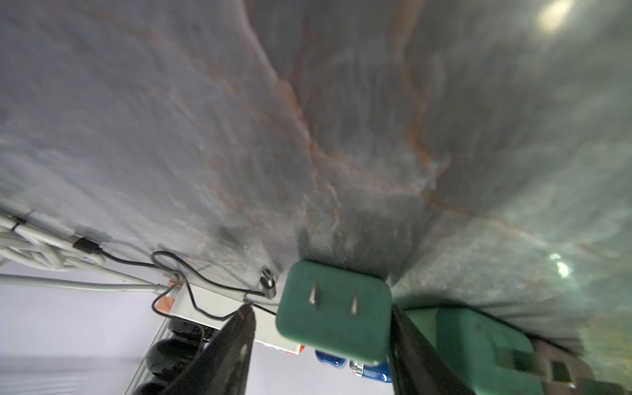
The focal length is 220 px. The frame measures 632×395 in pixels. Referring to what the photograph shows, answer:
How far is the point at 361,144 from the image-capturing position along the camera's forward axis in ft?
0.139

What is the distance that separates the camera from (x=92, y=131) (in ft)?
0.202

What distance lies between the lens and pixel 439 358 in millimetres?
69

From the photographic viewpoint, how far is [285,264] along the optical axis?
112 mm

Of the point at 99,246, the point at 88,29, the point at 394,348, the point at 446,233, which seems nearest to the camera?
the point at 88,29

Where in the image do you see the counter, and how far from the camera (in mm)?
(205, 120), 48 mm

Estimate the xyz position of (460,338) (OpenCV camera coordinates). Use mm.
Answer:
(54, 52, 84)

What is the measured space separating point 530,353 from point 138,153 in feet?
0.455

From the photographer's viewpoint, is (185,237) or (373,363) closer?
(373,363)

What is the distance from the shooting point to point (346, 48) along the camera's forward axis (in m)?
0.031

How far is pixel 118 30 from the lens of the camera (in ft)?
0.120

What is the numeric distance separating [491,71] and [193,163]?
6.7 cm

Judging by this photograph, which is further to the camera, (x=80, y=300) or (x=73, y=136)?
(x=80, y=300)

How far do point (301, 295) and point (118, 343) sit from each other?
2.744 ft

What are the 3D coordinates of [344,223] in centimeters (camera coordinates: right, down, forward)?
(0.8, 0.9, 6.7)

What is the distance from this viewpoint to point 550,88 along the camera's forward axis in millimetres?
28

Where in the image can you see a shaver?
[373, 371]

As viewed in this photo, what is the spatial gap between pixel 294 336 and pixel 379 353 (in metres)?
0.030

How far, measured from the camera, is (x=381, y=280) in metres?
0.087
